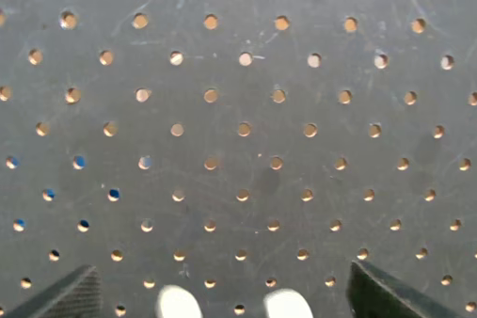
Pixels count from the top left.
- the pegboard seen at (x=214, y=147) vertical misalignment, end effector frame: Up: 0.030 m.
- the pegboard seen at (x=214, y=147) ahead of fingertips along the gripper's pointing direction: 0.040 m.
